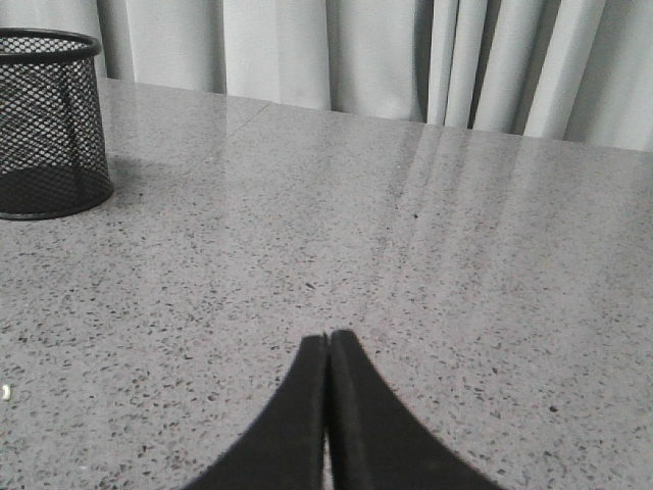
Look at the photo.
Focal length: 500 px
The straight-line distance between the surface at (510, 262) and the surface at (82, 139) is 27 centimeters.
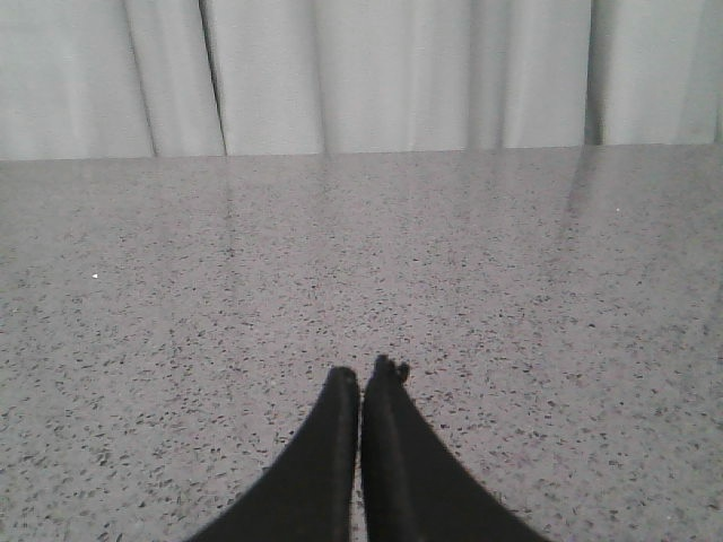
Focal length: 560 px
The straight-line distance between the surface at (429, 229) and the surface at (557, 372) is 18 centimeters.
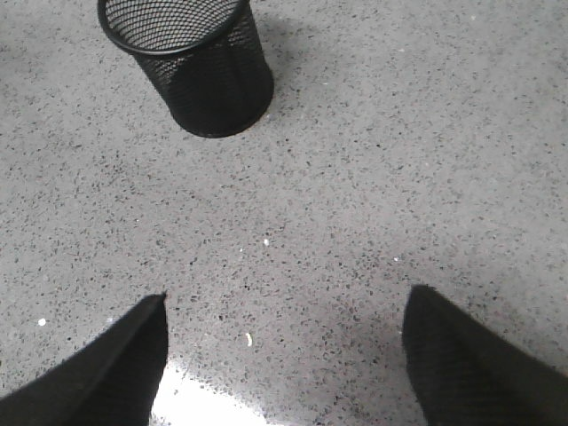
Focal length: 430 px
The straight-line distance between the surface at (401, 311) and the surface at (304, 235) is 8 centimeters.
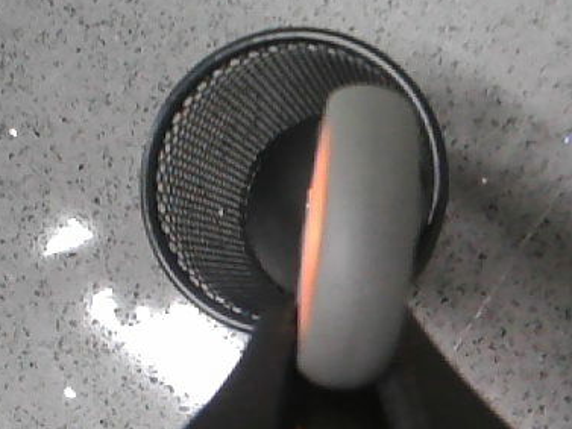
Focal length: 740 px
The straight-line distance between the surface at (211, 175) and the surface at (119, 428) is 12 centimeters.
